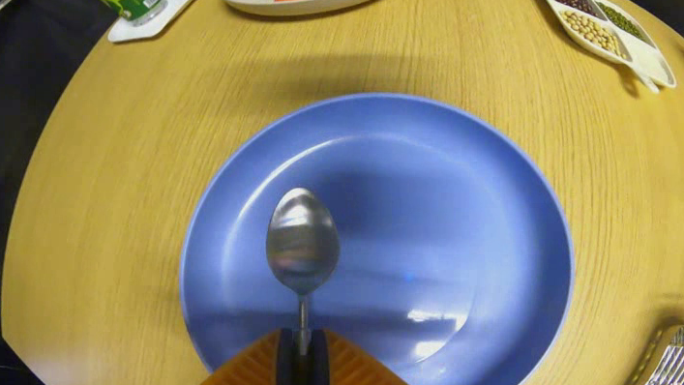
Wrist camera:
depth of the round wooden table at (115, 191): About 22.7 cm.
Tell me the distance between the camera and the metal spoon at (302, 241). It's roughly 15.2 cm from the lens.
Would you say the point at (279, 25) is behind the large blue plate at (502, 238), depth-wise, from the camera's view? yes
